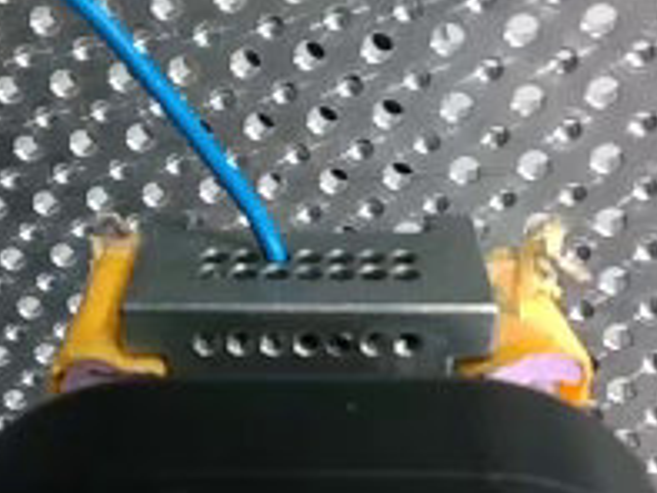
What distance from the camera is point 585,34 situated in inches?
10.62

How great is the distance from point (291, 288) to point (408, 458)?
0.136 ft

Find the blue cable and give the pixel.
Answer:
(101, 21)

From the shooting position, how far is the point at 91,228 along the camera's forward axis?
1.097 feet

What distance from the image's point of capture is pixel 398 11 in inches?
10.93

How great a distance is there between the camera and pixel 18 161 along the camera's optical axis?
32.6 cm

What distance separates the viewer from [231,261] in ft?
0.405

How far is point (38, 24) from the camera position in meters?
0.303

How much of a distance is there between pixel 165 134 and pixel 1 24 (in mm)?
60

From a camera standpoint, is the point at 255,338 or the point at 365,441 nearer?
the point at 365,441

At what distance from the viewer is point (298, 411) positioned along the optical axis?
85 mm

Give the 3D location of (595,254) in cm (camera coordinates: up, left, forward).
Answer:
(-0.2, -8.0, 30.1)

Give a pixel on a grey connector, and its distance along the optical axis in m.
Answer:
[301, 321], 0.115 m

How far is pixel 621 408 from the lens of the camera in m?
0.325

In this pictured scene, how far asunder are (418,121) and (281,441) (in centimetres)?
21.9

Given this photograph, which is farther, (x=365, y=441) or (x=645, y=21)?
(x=645, y=21)

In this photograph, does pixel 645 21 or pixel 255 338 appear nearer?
pixel 255 338

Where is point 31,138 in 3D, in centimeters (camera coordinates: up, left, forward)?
(3.6, 9.8, 32.6)
